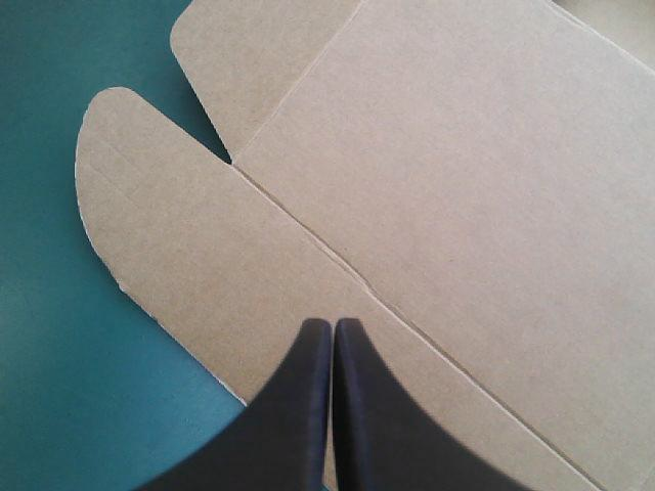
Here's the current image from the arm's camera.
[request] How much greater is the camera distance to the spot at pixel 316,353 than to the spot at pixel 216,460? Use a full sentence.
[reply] Measured from the camera, the spot at pixel 316,353 sits behind the spot at pixel 216,460 by 3.4 centimeters.
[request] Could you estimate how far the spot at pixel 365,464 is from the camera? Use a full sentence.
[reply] From the viewpoint of this photo, the spot at pixel 365,464 is 6.5 centimeters away.
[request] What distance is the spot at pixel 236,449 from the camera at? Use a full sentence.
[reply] The spot at pixel 236,449 has a depth from the camera of 6.8 centimeters.
